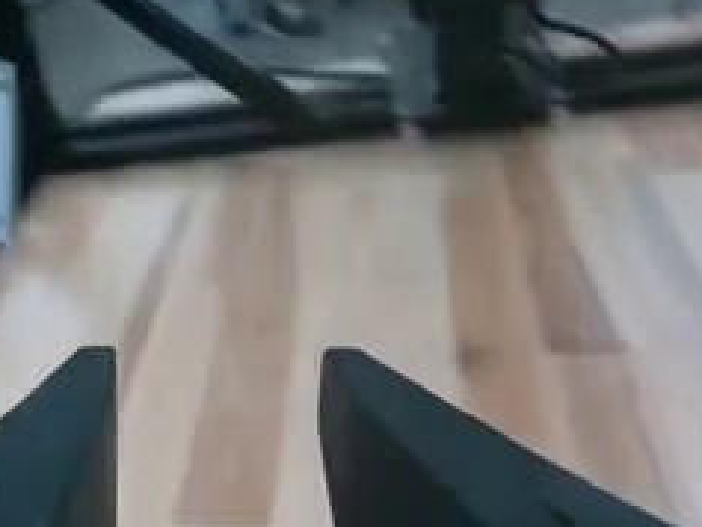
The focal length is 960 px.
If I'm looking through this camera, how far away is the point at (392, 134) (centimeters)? I'd say 77.7 cm.
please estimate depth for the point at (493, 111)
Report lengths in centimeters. Around 75.5 cm.
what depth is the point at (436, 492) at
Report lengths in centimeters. Estimated at 7.8 cm.
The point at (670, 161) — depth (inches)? I'd say 27.0 in.
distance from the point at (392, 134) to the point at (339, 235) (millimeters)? About 152 mm, straight-line.
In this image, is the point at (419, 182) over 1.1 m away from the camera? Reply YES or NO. NO
